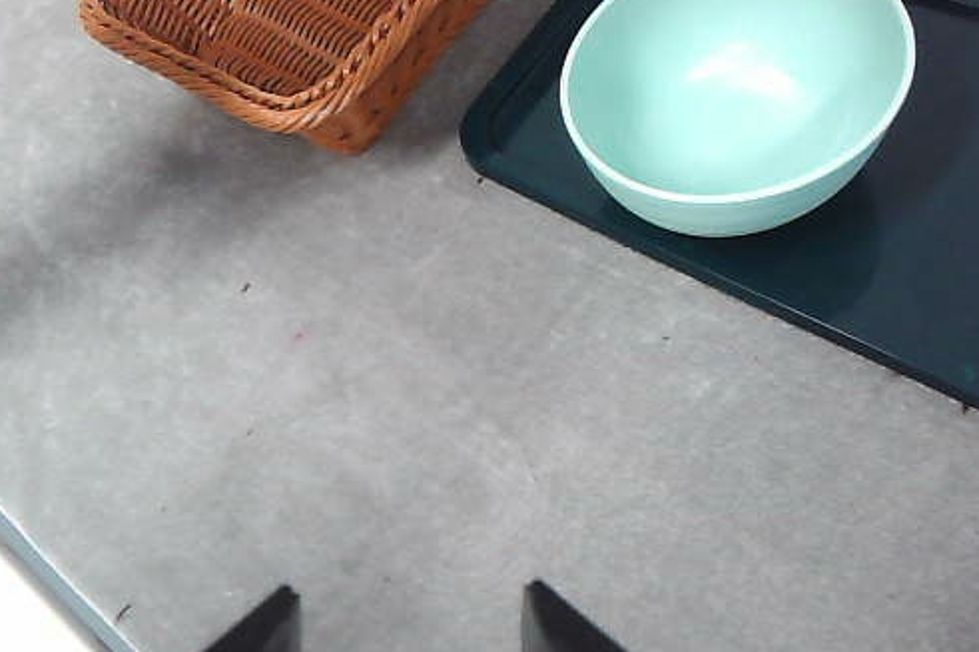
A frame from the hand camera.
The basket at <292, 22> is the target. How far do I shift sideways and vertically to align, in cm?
Left by 6.2 centimetres / up by 8.5 centimetres

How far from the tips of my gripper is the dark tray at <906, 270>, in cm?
Approximately 28.8 centimetres

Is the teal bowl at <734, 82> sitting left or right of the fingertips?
Right

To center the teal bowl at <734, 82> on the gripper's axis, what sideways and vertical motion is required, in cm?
Right by 14.0 centimetres / up by 5.8 centimetres

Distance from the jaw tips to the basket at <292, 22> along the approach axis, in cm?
Approximately 42.3 centimetres

